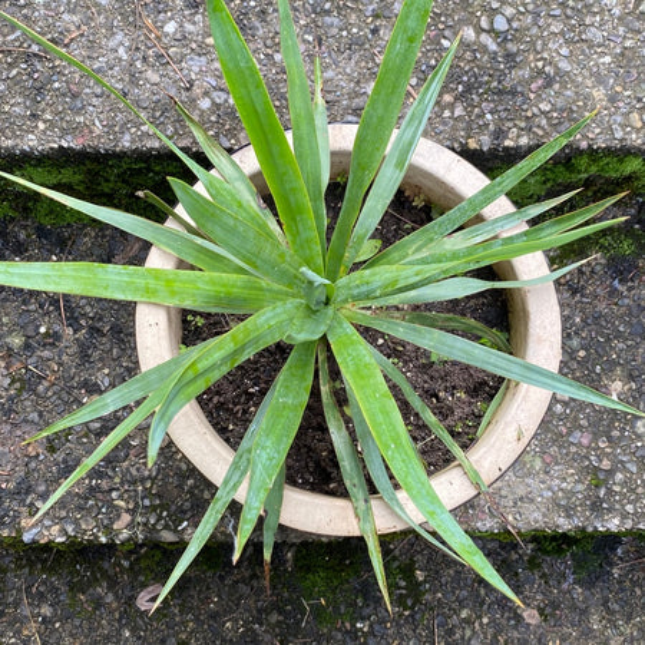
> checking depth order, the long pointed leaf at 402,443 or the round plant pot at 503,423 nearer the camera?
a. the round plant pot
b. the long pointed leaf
b. the long pointed leaf
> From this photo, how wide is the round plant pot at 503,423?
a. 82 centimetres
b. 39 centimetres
b. 39 centimetres
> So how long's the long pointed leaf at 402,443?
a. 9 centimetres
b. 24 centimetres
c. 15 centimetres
b. 24 centimetres
